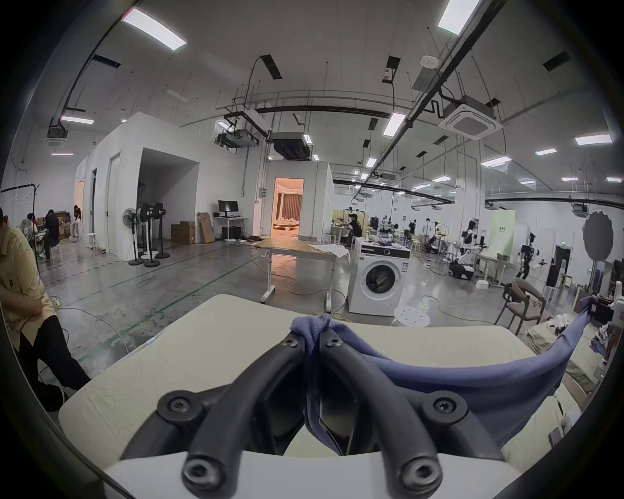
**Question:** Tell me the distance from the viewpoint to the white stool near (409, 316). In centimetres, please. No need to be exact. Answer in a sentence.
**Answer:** Relative to the camera, the white stool near (409, 316) sits at a depth of 119 cm.

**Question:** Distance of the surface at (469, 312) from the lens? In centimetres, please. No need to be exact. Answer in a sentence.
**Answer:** The surface at (469, 312) is at a depth of 202 cm.

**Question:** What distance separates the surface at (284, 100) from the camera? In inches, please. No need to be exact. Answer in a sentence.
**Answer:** Seen from the camera, the surface at (284, 100) lies at a depth of 192 in.

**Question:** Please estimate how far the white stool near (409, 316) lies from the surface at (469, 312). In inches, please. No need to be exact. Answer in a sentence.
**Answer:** The distance from the white stool near (409, 316) to the surface at (469, 312) is 76 in.

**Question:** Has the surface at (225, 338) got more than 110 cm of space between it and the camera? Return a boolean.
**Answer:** False

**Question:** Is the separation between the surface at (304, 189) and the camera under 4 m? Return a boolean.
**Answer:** False

